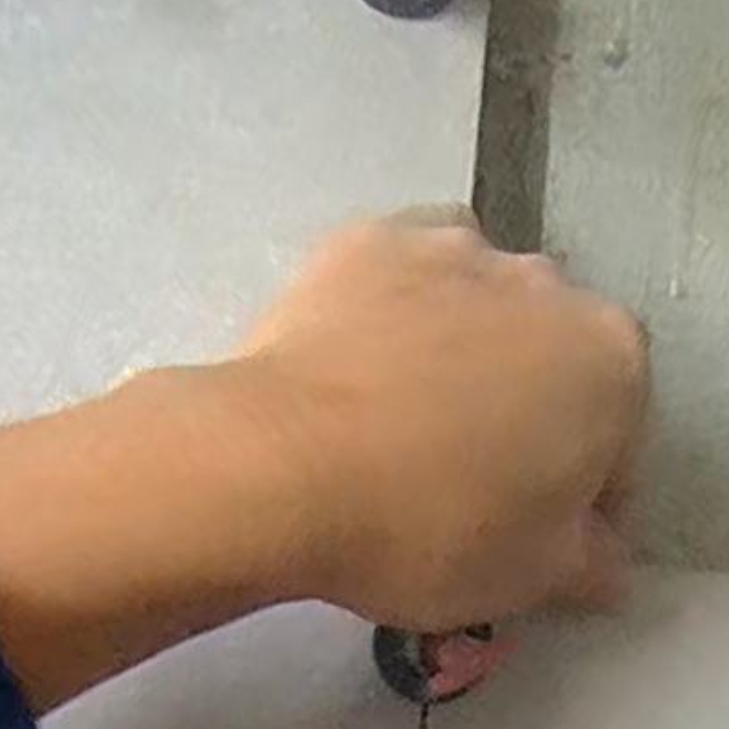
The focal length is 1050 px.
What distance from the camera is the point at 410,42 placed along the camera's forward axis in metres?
0.297

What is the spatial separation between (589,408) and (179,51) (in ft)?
0.489

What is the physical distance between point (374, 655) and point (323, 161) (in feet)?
0.424

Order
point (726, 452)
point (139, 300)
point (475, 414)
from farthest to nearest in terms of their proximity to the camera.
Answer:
point (726, 452), point (139, 300), point (475, 414)

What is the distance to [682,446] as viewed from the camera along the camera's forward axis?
0.312 meters

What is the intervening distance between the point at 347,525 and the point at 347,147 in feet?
0.473

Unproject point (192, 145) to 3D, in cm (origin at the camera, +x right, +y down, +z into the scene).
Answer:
(-4.4, -5.4, 28.3)

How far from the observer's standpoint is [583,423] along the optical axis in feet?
0.679

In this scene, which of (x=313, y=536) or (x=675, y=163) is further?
(x=675, y=163)

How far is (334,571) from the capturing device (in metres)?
0.173

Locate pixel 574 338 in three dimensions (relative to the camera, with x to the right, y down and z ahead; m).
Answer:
(0.042, -0.004, 0.215)

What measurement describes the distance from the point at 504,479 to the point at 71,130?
152mm

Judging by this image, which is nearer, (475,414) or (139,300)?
(475,414)

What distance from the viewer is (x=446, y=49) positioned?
298mm

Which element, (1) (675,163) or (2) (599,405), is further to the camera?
(1) (675,163)

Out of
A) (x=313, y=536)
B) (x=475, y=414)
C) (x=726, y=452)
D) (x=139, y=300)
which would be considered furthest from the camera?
(x=726, y=452)

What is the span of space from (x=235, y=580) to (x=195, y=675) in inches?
4.13

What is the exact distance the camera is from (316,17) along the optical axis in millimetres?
293

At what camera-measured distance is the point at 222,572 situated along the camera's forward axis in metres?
0.157

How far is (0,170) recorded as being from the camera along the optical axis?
10.74 inches

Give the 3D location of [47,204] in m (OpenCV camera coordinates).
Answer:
(-0.078, -0.038, 0.274)

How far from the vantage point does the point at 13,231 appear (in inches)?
10.62

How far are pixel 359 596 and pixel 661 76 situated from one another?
0.214 meters
